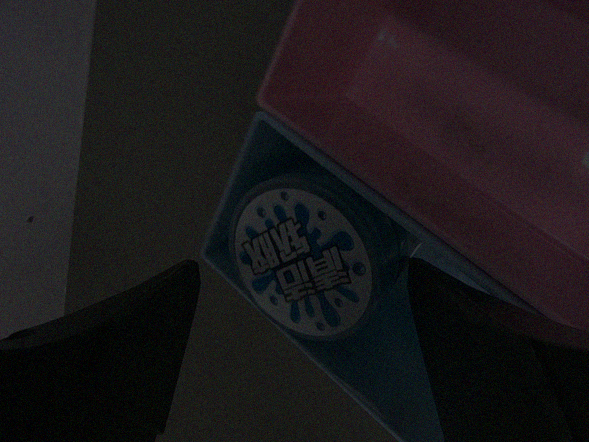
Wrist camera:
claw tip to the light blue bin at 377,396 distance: 0.059 metres.
